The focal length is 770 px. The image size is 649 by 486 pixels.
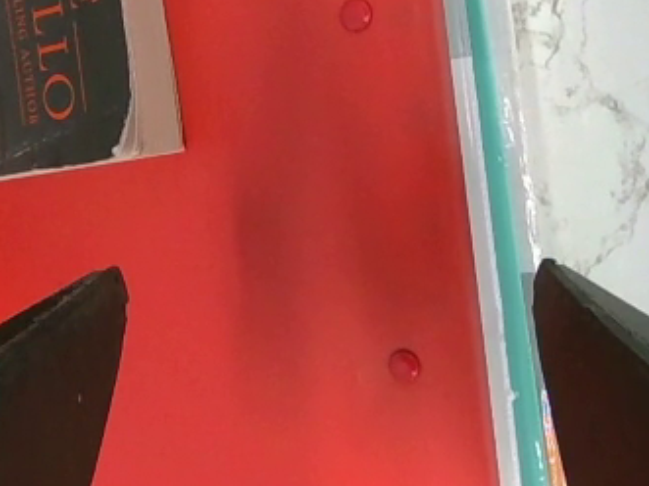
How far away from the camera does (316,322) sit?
202 millimetres

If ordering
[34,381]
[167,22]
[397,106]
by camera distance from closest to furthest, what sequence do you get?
1. [34,381]
2. [397,106]
3. [167,22]

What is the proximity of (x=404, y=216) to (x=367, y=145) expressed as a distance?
0.064ft

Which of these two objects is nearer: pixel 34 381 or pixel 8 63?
pixel 34 381

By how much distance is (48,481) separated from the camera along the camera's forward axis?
0.111 m

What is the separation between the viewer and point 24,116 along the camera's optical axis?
0.691ft

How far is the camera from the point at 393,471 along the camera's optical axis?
201mm

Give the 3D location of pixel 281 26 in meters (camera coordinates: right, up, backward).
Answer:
(-0.011, 0.055, -0.191)

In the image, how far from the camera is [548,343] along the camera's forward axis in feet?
0.461

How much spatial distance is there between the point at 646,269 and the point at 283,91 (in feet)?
0.374

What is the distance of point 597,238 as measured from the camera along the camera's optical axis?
0.219 meters

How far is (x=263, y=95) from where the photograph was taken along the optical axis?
0.645 feet

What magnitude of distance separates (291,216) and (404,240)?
3.1 centimetres

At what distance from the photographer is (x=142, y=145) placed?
196 mm

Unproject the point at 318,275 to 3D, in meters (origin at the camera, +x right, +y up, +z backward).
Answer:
(-0.001, -0.008, -0.199)

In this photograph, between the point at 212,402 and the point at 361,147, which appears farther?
the point at 212,402

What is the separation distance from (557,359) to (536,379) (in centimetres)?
6.1

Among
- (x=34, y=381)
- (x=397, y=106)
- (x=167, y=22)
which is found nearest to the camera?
(x=34, y=381)

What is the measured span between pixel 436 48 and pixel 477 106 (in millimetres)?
17

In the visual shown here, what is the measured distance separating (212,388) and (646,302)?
0.125m

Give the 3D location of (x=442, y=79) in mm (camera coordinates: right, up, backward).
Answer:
(27, 38, -175)

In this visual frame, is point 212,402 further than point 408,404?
Yes

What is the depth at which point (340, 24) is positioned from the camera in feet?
0.602
